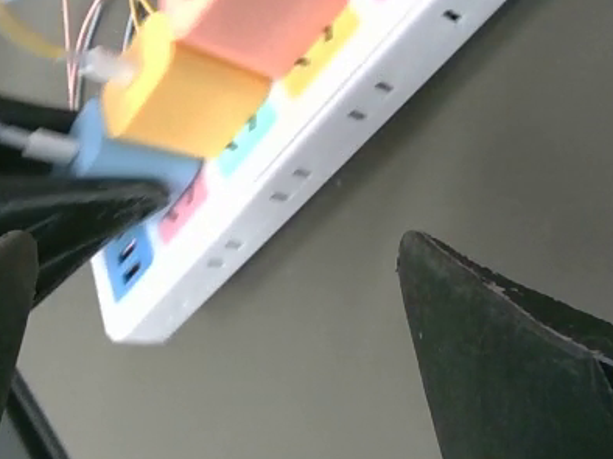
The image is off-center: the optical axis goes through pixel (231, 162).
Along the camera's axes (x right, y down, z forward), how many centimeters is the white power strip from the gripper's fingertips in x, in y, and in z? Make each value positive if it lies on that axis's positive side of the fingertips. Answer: (-2.5, 2.3, 8.7)
